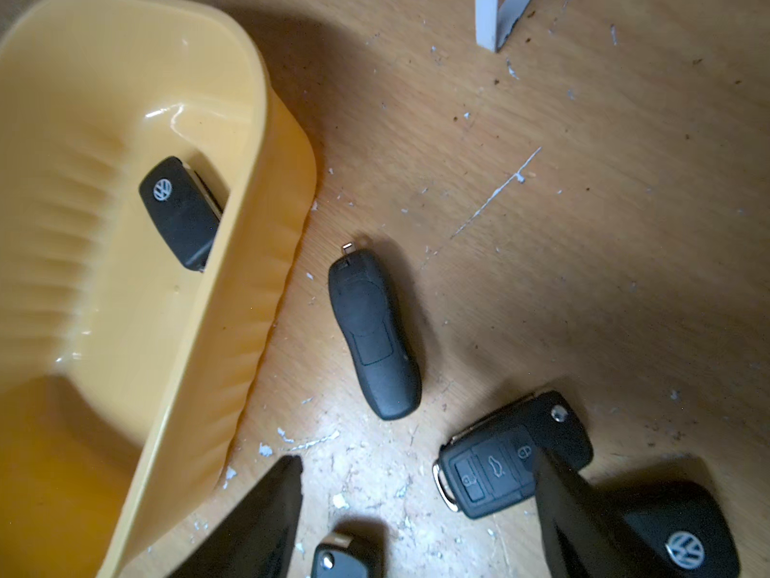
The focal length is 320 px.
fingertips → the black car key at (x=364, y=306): 3.0 inches.
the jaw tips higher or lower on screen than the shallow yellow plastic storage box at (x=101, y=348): Lower.
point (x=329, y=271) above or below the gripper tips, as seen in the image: Above.
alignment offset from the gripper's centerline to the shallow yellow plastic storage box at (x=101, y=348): Left: 8.1 inches and down: 1.6 inches.
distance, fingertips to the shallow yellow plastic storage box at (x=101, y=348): 9.3 inches.
